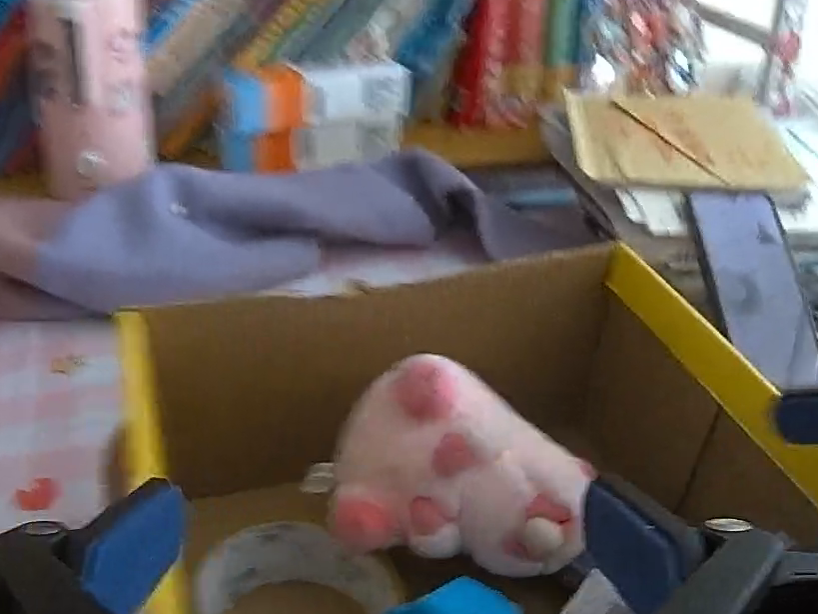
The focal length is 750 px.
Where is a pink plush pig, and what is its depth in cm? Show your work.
Pixel: (435, 467)
Edge pixels: (449, 555), (477, 377)
Size in pixels = sqrt((477 - 449)**2 + (555 - 377)**2) = 180 px
Real size ~ 7.0 cm
Depth = focal length * real size / size in pixels = 750 * 7.0 / 180 = 29.2 cm
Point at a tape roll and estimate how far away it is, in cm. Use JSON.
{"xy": [264, 553], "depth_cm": 30.4}
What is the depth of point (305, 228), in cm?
52.9
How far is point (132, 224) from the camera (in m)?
0.47
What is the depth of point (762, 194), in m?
0.49
